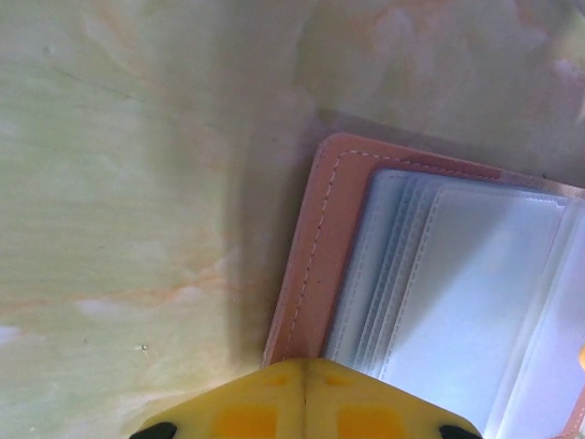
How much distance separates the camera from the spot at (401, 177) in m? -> 0.085 m
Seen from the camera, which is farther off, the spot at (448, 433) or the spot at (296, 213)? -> The spot at (296, 213)
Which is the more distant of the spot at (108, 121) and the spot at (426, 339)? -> The spot at (426, 339)
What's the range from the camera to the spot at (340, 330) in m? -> 0.091 m
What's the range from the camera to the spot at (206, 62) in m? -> 0.067 m
